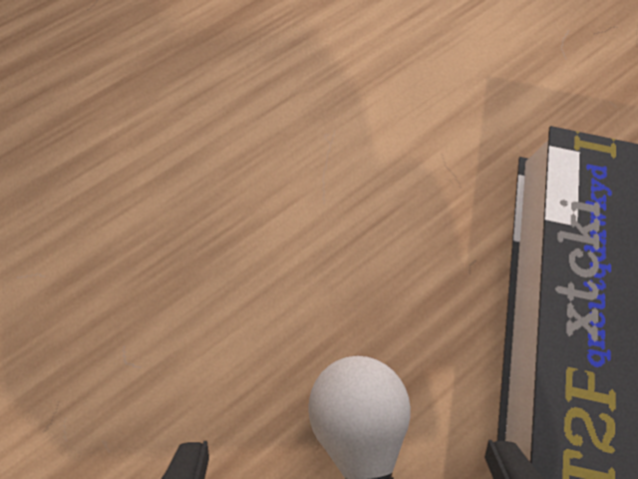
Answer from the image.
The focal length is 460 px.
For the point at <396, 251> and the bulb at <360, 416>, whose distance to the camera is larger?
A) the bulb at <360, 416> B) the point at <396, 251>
B
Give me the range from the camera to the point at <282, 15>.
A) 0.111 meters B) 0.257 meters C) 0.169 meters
C
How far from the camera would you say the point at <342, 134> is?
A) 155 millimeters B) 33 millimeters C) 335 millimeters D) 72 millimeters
A
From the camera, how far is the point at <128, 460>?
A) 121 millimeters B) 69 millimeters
A
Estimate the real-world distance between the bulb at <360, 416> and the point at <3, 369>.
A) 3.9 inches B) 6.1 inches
A
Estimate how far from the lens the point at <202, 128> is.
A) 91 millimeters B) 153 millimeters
B
